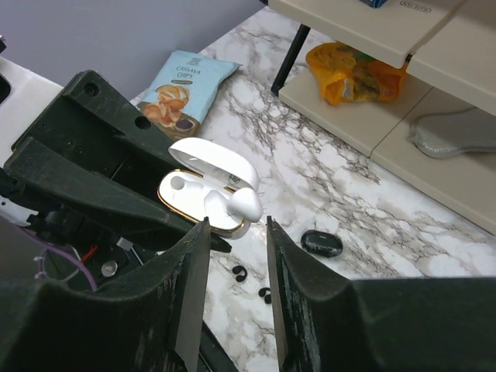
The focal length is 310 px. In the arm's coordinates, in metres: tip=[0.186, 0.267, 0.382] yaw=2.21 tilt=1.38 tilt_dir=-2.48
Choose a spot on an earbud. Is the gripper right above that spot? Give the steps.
Earbud: pixel (242, 203)
Where the gripper would land: (239, 232)
Offset right in the image ~ 0.003 m
Offset up in the image ~ 0.009 m
Image right, in the arm's axes = (cos(yaw), sin(yaw)) = (cos(2.21), sin(2.21)) = (-0.597, 0.803)
Image up, in the arm's axes = (-sin(yaw), cos(yaw)) = (-0.803, -0.597)
Move = offset right * image right + offset up * image up = 0.003 * (-0.597, 0.803) + 0.009 * (-0.803, -0.597) = (-0.009, -0.003) m
Target = tip + move = (0.186, 0.267) + (-0.009, -0.003) = (0.177, 0.264) m
Length of the move = sqrt((-0.009)**2 + (-0.003)**2) = 0.009 m
Lined up (within 0.02 m)? 0.009 < 0.02, so yes
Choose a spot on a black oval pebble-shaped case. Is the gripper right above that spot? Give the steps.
Black oval pebble-shaped case: pixel (322, 242)
Where the gripper would land: (239, 232)
Offset right in the image ~ 0.069 m
Offset up in the image ~ 0.103 m (as if seen from straight overhead; perspective puts the point's pixel below the landing spot)
Image right, in the arm's axes = (cos(yaw), sin(yaw)) = (cos(2.21), sin(2.21)) = (-0.597, 0.803)
Image up, in the arm's axes = (-sin(yaw), cos(yaw)) = (-0.803, -0.597)
Move = offset right * image right + offset up * image up = 0.069 * (-0.597, 0.803) + 0.103 * (-0.803, -0.597) = (-0.124, -0.006) m
Target = tip + move = (0.186, 0.267) + (-0.124, -0.006) = (0.062, 0.261) m
Length of the move = sqrt((-0.124)**2 + (-0.006)**2) = 0.124 m
Lined up (within 0.02 m)? 0.124 >= 0.02, so no
